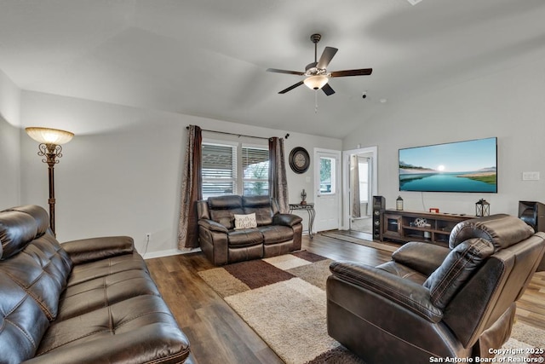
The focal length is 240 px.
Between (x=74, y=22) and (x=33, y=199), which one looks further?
(x=33, y=199)

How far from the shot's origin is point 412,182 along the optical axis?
4895 millimetres

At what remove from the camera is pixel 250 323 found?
82.0 inches

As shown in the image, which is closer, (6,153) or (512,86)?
(6,153)

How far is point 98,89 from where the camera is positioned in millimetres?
3383

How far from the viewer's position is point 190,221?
421 centimetres

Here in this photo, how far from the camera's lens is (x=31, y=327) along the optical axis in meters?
1.08

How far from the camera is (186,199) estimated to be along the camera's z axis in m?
4.21

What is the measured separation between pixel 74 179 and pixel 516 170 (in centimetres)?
660

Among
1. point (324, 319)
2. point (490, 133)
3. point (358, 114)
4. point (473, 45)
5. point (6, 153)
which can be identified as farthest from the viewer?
point (358, 114)

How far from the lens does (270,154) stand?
17.0 feet

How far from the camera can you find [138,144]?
3906 mm

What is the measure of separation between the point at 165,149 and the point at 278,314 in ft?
10.5

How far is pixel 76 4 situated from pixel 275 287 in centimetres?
333

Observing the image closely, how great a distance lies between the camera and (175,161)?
425cm

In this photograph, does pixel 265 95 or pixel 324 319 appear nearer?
pixel 324 319

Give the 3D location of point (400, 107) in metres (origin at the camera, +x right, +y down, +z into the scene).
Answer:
(2.72, -1.57, 5.16)

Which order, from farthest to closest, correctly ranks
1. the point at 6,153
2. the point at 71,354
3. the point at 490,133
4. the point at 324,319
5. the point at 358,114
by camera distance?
the point at 358,114, the point at 490,133, the point at 6,153, the point at 324,319, the point at 71,354

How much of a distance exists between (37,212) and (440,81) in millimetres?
5792

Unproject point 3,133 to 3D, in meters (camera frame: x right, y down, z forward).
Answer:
(-2.95, -0.53, 2.66)

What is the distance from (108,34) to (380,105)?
4840mm

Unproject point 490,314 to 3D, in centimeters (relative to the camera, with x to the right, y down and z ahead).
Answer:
(110, 67, 122)

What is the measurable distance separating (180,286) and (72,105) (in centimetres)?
293
